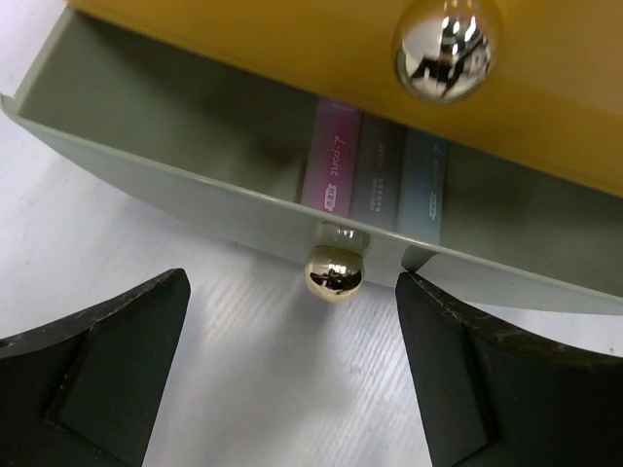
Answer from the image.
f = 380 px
Measured sideways from the fingers, the position of the purple highlighter is 1.7 cm right.
The fingertips would come level with the purple highlighter after a forward move of 5.6 cm.
The distance from the fingertips to the brass knob seen at x=446, y=39 is 9.7 cm.
